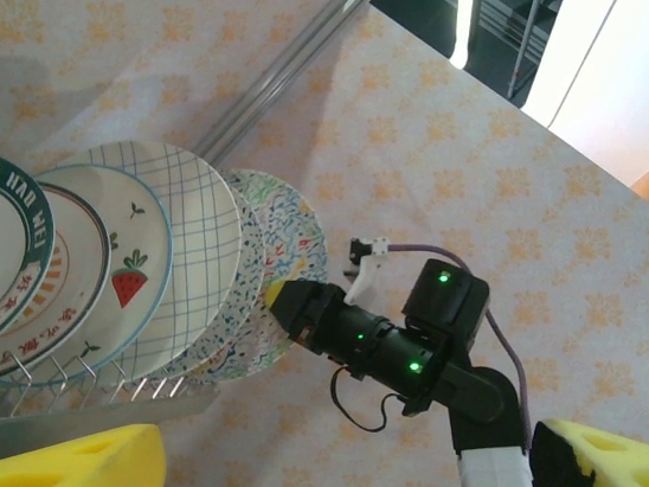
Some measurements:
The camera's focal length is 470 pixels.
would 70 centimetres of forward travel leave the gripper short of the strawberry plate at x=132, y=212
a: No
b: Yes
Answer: a
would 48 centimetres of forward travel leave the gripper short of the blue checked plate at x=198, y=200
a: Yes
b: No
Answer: b
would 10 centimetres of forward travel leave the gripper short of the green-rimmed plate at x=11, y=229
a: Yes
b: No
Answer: a
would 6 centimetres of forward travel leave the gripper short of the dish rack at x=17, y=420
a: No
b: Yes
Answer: b
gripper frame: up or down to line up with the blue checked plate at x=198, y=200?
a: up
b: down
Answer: b
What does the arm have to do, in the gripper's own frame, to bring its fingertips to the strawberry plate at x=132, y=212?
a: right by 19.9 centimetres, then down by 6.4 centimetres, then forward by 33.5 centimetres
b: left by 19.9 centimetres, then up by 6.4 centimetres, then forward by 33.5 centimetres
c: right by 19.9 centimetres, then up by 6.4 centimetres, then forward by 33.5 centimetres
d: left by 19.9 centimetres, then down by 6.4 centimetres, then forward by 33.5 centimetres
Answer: d
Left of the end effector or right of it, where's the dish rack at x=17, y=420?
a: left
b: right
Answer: a
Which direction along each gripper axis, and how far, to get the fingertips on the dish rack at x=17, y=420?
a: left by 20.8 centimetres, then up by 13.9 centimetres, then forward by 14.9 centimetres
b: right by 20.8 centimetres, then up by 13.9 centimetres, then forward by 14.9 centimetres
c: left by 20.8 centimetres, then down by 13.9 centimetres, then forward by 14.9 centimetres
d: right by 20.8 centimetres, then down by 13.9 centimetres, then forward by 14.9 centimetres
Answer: c
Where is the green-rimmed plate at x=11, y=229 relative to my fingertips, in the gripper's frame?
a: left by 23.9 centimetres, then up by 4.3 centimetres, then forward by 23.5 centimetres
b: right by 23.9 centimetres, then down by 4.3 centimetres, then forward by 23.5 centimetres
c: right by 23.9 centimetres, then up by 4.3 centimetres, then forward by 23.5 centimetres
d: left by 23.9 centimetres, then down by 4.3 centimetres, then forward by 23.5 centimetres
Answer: d
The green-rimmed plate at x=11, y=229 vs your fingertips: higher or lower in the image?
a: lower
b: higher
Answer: b
